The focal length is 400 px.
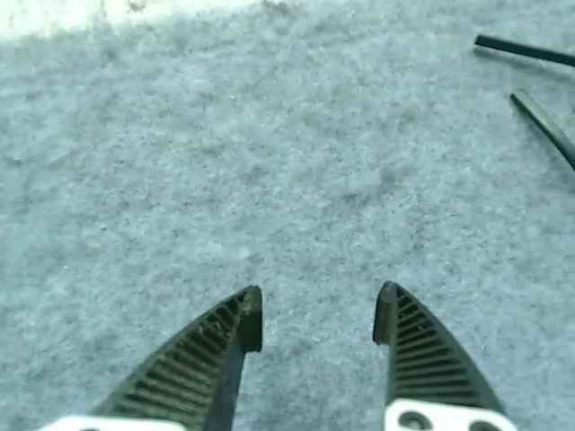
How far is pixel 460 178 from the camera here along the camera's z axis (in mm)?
160

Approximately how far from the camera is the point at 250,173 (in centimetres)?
16.1

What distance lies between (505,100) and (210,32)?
127 millimetres

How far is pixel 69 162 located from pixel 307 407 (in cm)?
13.0

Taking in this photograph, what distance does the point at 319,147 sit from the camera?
163mm

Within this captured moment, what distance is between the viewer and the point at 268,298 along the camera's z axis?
149 millimetres

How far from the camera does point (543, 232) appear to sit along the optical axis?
0.511 ft

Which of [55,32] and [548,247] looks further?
[55,32]

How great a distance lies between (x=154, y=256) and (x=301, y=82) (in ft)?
0.301

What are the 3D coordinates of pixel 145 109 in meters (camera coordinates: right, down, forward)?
(-0.062, -0.044, 0.166)

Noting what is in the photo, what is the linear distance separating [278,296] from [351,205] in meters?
0.045

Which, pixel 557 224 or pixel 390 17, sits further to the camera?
pixel 390 17

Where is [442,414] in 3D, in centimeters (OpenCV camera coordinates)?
(2.7, 3.6, 7.5)

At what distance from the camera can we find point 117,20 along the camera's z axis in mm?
176

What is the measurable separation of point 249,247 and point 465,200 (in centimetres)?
8.6

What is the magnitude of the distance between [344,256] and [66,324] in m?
0.104

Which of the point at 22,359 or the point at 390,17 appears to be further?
the point at 390,17

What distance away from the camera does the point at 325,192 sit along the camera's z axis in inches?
6.26

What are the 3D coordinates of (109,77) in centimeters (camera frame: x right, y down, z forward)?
(-7.9, -5.8, 17.0)

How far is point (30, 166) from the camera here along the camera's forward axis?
160mm

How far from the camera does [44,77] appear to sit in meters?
0.170
